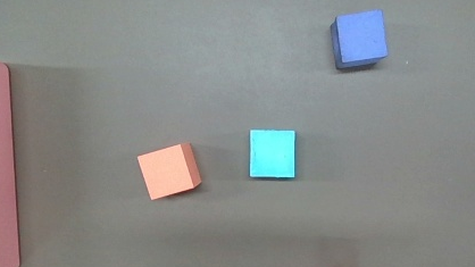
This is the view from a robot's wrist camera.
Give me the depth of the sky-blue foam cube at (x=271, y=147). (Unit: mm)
572 mm
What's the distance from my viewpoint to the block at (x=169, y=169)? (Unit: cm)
57 cm
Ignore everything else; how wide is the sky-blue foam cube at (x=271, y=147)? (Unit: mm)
57 mm
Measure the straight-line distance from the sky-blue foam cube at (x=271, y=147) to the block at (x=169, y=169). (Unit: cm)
13 cm
